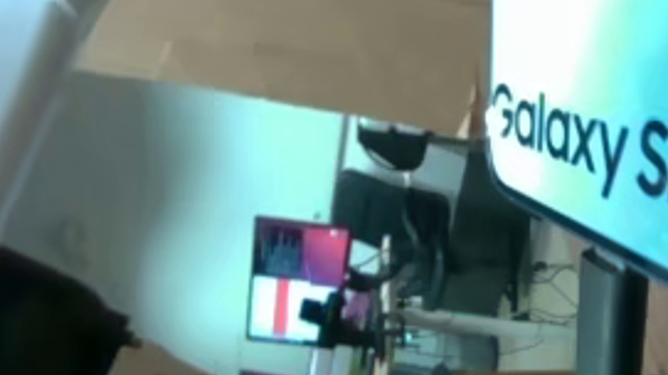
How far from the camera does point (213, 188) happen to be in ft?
12.594

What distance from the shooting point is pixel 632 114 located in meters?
0.086

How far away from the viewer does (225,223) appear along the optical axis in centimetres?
385.9

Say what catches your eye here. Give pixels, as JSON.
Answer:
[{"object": "charger", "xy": [612, 334]}]

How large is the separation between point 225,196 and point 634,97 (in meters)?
3.783

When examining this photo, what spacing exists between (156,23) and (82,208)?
321.6cm

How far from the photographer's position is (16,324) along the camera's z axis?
0.369m

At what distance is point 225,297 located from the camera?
3922 millimetres

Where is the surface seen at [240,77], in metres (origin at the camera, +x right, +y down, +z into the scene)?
(-0.099, -0.119, 0.916)

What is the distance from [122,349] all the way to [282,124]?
3.339m

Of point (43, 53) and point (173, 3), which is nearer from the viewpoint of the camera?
point (43, 53)

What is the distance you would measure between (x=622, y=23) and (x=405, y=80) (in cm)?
78.7

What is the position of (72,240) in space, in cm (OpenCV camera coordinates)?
(-122.7, 26.0, 401.0)

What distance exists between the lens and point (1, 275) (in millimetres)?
386

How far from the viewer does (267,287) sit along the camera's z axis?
10.682 feet

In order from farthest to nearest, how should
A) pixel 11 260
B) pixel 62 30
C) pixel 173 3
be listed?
pixel 173 3, pixel 11 260, pixel 62 30

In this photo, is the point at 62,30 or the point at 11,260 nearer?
the point at 62,30

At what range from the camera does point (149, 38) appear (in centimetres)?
92.6
